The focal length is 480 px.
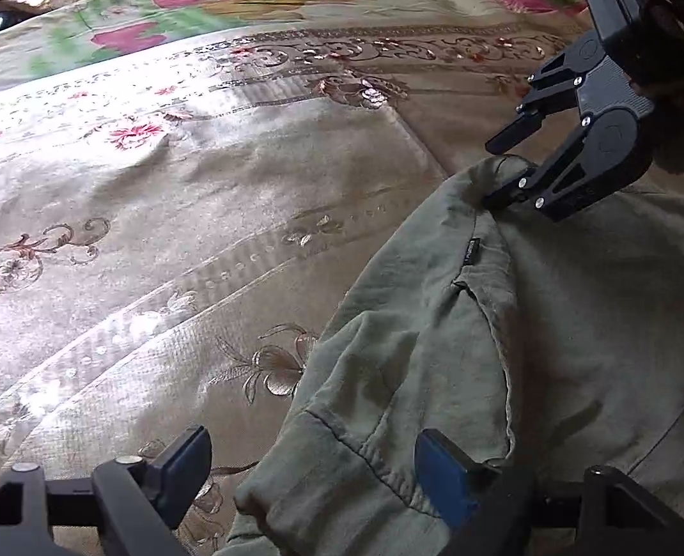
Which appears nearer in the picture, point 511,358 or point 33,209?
point 511,358

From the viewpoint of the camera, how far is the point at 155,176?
332 mm

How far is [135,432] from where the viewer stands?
0.20 metres

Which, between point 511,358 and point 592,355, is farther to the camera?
point 592,355

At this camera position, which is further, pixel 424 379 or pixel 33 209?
pixel 33 209

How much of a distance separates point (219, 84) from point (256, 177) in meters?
0.17

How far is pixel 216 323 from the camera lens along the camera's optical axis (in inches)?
9.82

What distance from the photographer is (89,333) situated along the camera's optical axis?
0.23 m

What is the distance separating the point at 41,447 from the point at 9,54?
0.70 meters

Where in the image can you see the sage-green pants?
(530, 342)

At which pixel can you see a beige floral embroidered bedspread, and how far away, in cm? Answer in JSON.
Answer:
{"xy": [103, 264], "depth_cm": 26.8}

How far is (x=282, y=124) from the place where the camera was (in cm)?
38.8

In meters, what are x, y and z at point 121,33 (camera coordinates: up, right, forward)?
(0.370, -0.315, 0.584)

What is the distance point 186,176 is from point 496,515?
317 mm

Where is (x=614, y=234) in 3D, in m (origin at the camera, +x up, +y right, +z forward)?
(0.037, 0.202, 0.312)

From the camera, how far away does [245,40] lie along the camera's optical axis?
1.724 feet

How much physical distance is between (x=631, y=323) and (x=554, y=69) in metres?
0.19

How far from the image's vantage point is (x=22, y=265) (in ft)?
0.85

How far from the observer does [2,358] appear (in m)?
0.21
